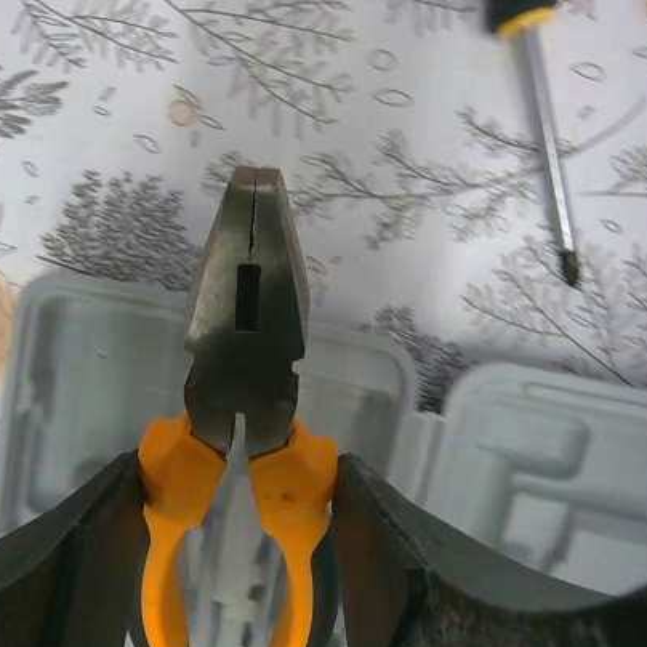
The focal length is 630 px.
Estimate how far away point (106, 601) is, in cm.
10.1
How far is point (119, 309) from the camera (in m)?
0.20
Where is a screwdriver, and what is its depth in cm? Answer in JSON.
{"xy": [521, 24], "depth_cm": 16.8}
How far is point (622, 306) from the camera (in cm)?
18.8
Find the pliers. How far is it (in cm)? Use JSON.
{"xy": [252, 295], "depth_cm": 11.8}
